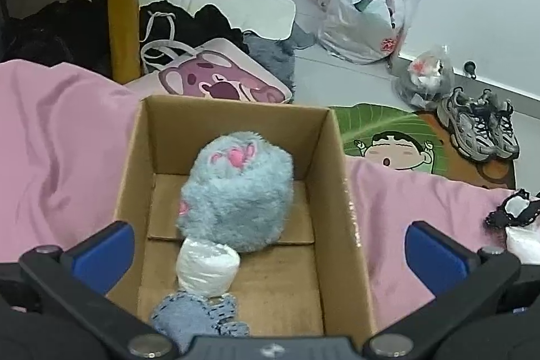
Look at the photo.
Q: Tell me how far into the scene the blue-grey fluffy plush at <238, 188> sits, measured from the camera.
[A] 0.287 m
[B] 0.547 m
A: [A] 0.287 m
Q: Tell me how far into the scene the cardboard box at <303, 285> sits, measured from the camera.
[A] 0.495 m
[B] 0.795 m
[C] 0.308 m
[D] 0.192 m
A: [C] 0.308 m
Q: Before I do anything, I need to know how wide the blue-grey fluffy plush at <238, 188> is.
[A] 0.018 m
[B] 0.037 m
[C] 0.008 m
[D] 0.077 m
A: [D] 0.077 m
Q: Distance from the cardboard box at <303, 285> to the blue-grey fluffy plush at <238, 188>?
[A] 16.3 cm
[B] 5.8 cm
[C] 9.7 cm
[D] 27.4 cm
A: [C] 9.7 cm
